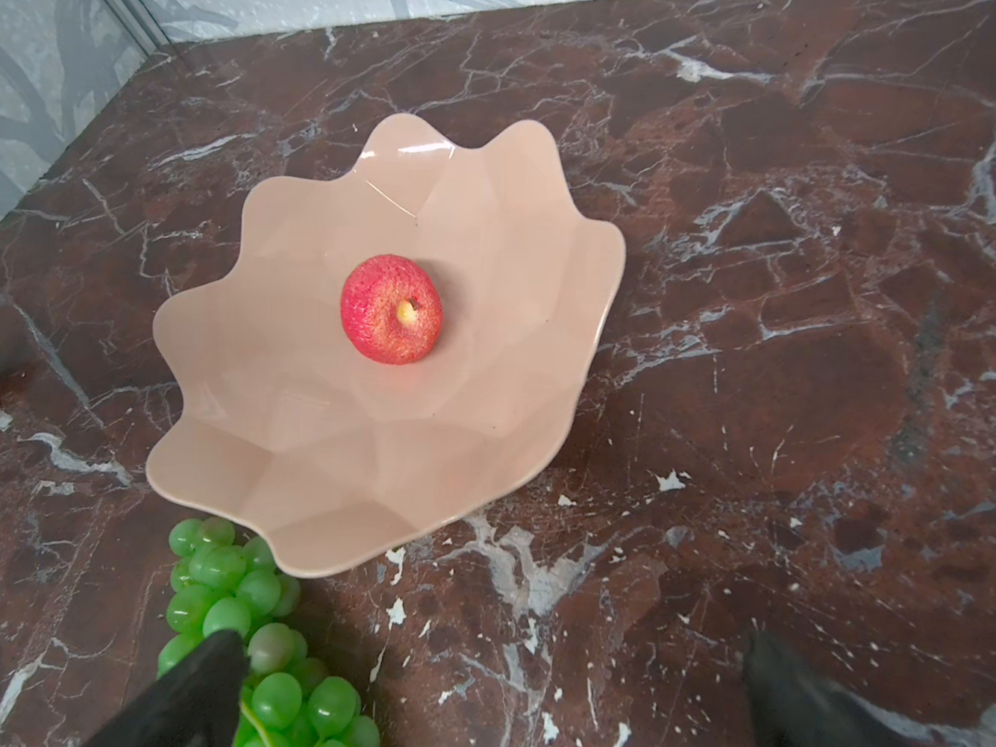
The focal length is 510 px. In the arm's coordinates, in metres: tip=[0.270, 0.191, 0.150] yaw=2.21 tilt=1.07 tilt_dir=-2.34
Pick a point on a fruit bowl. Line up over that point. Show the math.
Fruit bowl: at (322, 445)
Where the gripper would land: (575, 687)
Offset right in the picture ≈ -0.125 m
Offset up in the picture ≈ 0.108 m
Picture right, in the arm's axes = (cos(yaw), sin(yaw)) = (cos(2.21), sin(2.21)) = (-0.597, 0.803)
Picture up, in the arm's axes = (-sin(yaw), cos(yaw)) = (-0.803, -0.597)
Move = offset right × picture right + offset up × picture up = -0.125 × (-0.597, 0.803) + 0.108 × (-0.803, -0.597) = (-0.012, -0.165) m
Target = tip + move = (0.270, 0.191) + (-0.012, -0.165) = (0.258, 0.026) m
Distance to move = √((-0.012)² + (-0.165)²) = 0.165 m
Lined up before moving (within 0.02 m)? 0.165 ≥ 0.02, so no
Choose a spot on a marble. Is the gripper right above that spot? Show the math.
Marble: at (889, 454)
Where the gripper would land: (575, 687)
Offset right in the picture ≈ 0.145 m
Offset up in the picture ≈ 0.080 m
Picture right, in the arm's axes = (cos(yaw), sin(yaw)) = (cos(2.21), sin(2.21)) = (-0.597, 0.803)
Picture up, in the arm's axes = (-sin(yaw), cos(yaw)) = (-0.803, -0.597)
Move = offset right × picture right + offset up × picture up = 0.145 × (-0.597, 0.803) + 0.080 × (-0.803, -0.597) = (-0.151, 0.069) m
Target = tip + move = (0.270, 0.191) + (-0.151, 0.069) = (0.119, 0.260) m
Distance to move = √((-0.151)² + 0.069²) = 0.166 m
Lined up (within 0.02 m)? 0.166 ≥ 0.02, so no
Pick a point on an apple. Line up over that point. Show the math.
Apple: at (392, 315)
Where the gripper would land: (575, 687)
Offset right in the picture ≈ -0.076 m
Offset up in the picture ≈ 0.161 m
Picture right, in the arm's axes = (cos(yaw), sin(yaw)) = (cos(2.21), sin(2.21)) = (-0.597, 0.803)
Picture up, in the arm's axes = (-sin(yaw), cos(yaw)) = (-0.803, -0.597)
Move = offset right × picture right + offset up × picture up = -0.076 × (-0.597, 0.803) + 0.161 × (-0.803, -0.597) = (-0.084, -0.157) m
Target = tip + move = (0.270, 0.191) + (-0.084, -0.157) = (0.186, 0.034) m
Distance to move = √((-0.084)² + (-0.157)²) = 0.178 m
Lined up before moving (within 0.02 m)? 0.178 ≥ 0.02, so no
